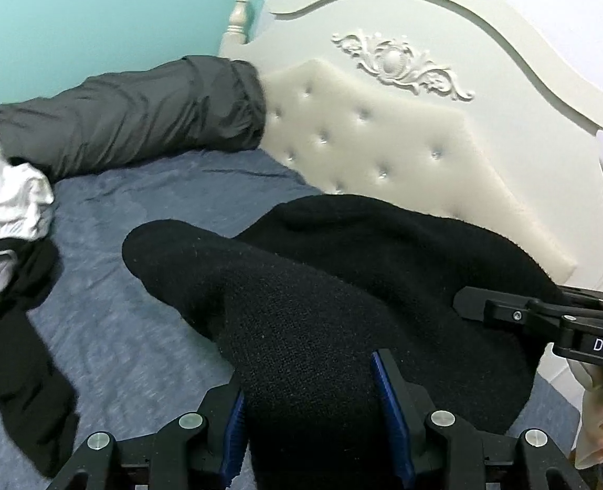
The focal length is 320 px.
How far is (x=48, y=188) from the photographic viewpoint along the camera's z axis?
573 mm

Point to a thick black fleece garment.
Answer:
(340, 281)

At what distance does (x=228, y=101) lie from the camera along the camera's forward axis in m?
0.855

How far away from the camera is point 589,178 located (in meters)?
0.386

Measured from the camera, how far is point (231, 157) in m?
0.923

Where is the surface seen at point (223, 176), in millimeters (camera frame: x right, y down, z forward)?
(-208, -186, 848)

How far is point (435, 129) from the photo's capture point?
22.95 inches

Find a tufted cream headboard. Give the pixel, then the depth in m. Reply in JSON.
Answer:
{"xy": [365, 140], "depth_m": 0.713}

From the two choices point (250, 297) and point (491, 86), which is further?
point (491, 86)

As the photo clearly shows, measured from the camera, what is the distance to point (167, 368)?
403mm

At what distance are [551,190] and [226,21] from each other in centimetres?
116.6

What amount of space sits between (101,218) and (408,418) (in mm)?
729

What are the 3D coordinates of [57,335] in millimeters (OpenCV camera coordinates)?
(-376, 128, 383)

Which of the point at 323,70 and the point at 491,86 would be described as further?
the point at 323,70

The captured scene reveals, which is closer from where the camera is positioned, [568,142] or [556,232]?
[568,142]

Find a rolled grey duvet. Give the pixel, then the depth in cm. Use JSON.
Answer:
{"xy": [129, 118], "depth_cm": 74.2}

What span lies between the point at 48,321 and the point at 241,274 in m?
0.467

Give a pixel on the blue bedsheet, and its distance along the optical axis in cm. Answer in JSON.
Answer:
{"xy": [99, 272], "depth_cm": 50.6}

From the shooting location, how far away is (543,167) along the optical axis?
0.450 meters

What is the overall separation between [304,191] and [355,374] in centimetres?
76.0

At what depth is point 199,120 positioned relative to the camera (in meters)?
0.841
